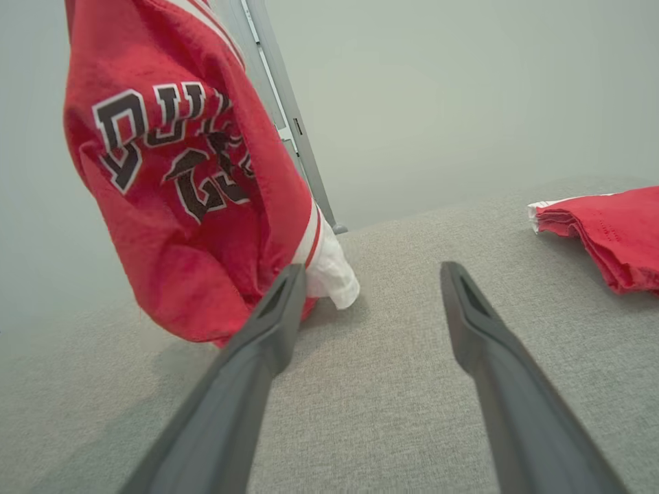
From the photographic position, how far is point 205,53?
0.191 metres

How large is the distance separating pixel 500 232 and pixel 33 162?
97.1 centimetres

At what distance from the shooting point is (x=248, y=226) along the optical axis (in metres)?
0.259

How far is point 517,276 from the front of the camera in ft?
0.954

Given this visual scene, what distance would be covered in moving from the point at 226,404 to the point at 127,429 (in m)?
0.282

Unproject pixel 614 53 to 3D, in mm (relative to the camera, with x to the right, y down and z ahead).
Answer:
(579, -396, 622)

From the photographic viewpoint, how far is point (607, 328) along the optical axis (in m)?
0.219

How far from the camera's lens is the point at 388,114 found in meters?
0.713

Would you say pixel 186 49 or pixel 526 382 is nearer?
pixel 526 382

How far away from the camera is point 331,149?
2.484 feet

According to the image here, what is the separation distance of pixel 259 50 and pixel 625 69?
2.475 ft

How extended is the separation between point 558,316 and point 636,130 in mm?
749

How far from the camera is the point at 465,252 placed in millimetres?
348

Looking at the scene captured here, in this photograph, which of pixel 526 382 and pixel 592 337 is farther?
pixel 592 337

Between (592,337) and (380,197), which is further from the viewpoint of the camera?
(380,197)

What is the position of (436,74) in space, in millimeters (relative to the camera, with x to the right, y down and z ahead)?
(218, -353, 671)

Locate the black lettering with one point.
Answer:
(176, 164)

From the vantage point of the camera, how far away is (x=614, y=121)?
0.682 meters
